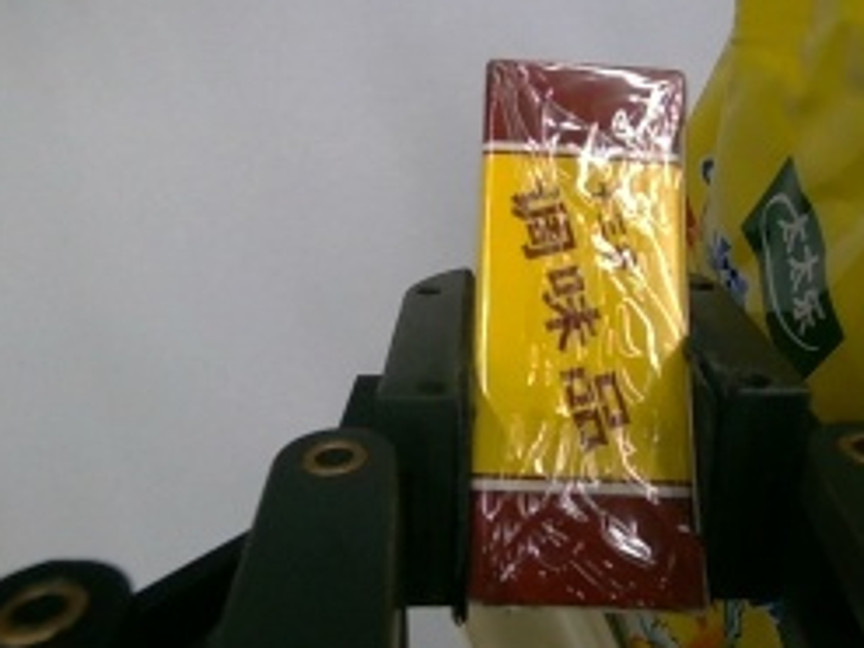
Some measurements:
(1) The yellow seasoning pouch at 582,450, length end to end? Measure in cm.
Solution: 6.2 cm
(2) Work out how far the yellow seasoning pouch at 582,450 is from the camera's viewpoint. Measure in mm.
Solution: 83 mm
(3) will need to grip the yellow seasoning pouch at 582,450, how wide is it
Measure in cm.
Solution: 2.4 cm
